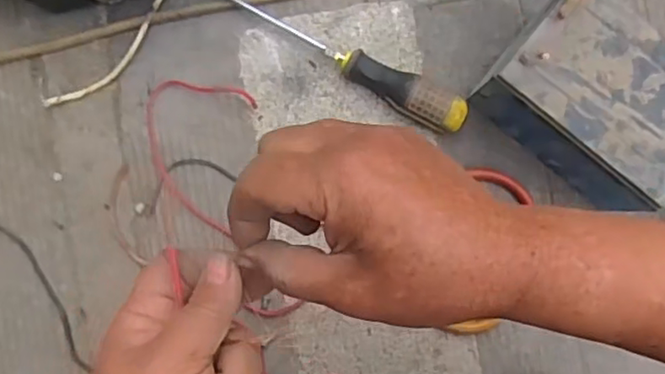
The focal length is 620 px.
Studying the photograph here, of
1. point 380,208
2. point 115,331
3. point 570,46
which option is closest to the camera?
point 380,208

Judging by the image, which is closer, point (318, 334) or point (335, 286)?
point (335, 286)

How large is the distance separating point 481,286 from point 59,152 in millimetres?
420

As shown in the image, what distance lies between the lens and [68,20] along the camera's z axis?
0.537 meters

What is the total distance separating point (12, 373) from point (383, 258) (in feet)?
1.421

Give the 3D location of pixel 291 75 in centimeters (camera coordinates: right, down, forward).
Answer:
(-3.5, -9.6, 53.5)

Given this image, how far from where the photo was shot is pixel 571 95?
434mm

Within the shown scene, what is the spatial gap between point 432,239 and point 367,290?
3.3cm

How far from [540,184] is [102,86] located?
382mm

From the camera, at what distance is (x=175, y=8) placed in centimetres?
53.4

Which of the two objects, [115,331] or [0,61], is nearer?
[115,331]

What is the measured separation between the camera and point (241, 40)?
53.7 centimetres

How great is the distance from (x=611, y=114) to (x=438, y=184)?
9.80 inches

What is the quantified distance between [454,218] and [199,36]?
370 millimetres

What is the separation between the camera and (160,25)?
0.532 metres

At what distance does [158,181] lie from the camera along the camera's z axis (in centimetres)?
53.4

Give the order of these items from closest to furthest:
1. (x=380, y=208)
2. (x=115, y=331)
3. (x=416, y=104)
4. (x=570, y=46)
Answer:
(x=380, y=208)
(x=115, y=331)
(x=570, y=46)
(x=416, y=104)

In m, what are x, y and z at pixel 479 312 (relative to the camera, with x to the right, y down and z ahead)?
(0.057, 0.049, 0.240)

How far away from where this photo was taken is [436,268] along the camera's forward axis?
23.2cm

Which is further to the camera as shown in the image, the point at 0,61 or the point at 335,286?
the point at 0,61

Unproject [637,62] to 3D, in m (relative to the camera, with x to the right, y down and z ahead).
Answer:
(0.216, -0.088, 0.434)

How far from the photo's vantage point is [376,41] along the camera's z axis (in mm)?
533

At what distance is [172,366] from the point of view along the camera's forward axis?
25.3 centimetres
